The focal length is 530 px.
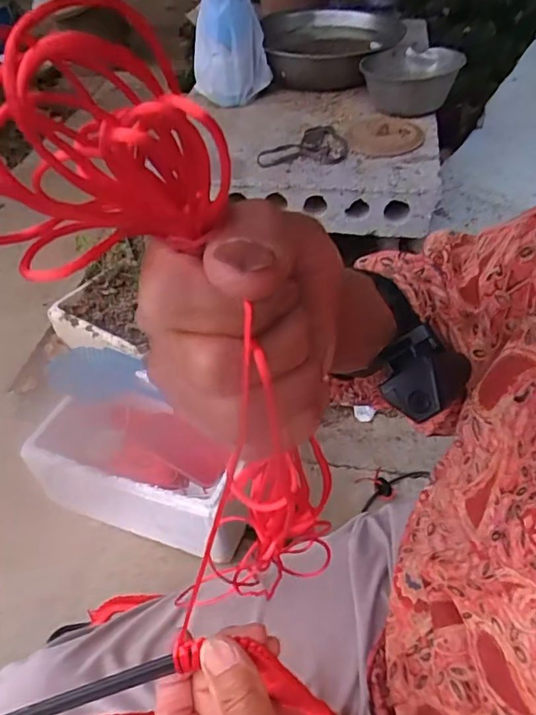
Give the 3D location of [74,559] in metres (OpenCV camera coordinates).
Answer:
(-0.313, 0.327, 0.855)

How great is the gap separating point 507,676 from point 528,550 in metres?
0.088

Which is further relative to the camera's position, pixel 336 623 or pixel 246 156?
pixel 246 156

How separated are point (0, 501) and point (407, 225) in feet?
2.799

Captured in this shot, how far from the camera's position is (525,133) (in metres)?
1.056

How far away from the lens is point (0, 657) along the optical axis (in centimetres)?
74.3

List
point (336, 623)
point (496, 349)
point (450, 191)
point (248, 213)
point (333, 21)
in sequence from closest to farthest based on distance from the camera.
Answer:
point (248, 213)
point (496, 349)
point (336, 623)
point (450, 191)
point (333, 21)

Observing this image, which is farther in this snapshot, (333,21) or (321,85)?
(333,21)

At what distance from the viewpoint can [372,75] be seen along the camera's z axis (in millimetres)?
903

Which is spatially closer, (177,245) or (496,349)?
(177,245)

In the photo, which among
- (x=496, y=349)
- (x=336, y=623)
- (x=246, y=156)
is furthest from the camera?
(x=246, y=156)

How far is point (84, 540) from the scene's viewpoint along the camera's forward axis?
879 mm

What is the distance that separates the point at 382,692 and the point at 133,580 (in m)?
0.541

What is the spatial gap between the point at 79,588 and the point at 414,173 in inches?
32.11

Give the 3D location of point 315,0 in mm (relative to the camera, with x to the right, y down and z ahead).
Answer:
(118, -875, 1297)

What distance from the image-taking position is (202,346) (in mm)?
150

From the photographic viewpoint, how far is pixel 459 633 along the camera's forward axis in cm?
32.8

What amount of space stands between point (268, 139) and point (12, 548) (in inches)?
32.41

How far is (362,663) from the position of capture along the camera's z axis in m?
0.382

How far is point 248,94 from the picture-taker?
3.362ft

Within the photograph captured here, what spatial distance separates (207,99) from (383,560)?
0.912 meters

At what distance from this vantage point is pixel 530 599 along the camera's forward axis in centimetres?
25.3

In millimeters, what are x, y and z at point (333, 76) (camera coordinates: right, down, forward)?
(124, -536, 1007)
